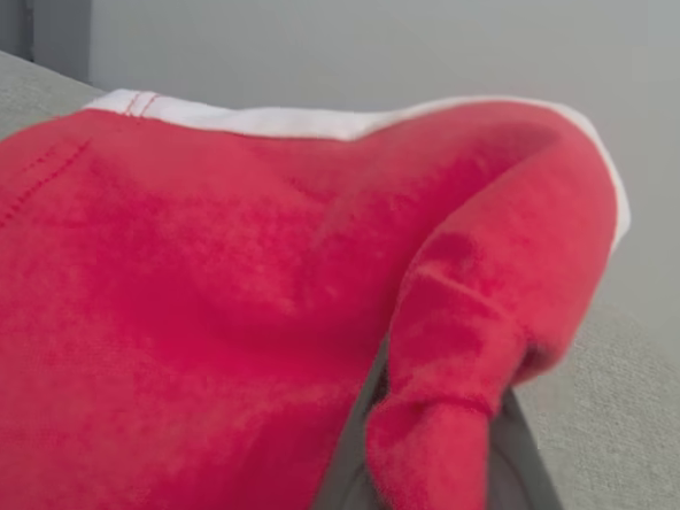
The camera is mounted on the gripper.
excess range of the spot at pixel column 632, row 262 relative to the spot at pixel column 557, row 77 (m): 0.104
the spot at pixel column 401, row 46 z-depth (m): 0.441
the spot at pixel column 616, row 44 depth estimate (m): 0.392
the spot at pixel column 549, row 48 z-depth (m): 0.408
